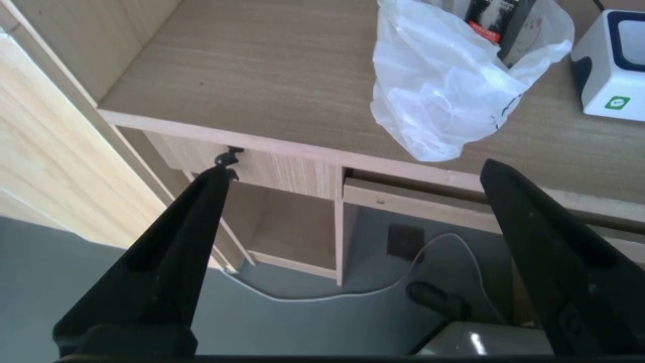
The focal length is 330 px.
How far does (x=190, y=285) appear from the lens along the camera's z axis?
9.8cm

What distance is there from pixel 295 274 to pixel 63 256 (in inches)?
32.29

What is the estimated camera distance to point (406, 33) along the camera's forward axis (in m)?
0.329

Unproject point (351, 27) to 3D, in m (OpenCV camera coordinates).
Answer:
(0.042, -0.238, 0.488)

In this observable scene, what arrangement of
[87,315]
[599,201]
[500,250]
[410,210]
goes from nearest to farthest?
1. [87,315]
2. [599,201]
3. [410,210]
4. [500,250]

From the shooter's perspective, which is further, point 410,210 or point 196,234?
point 410,210

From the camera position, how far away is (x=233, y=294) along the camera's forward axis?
99.1cm

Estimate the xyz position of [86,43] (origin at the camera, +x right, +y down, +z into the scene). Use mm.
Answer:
(-282, -172, 388)

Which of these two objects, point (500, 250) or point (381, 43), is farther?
point (500, 250)

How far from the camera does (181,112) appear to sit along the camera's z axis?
15.97 inches

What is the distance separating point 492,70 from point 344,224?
1.296ft

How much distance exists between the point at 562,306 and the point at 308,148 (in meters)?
0.312

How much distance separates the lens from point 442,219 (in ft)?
1.586

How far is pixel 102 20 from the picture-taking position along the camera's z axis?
0.403 metres

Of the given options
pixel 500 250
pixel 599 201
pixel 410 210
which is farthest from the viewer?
pixel 500 250

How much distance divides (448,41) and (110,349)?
1.038ft

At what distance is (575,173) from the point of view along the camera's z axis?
1.149 feet

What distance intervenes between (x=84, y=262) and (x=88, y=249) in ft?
0.158

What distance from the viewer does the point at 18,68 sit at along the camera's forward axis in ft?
1.177

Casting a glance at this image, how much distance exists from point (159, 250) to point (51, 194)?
80.2 centimetres

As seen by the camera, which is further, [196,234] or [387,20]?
[387,20]

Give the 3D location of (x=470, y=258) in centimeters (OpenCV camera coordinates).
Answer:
(44.9, 21.5, 100.8)

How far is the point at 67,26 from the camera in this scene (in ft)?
1.189
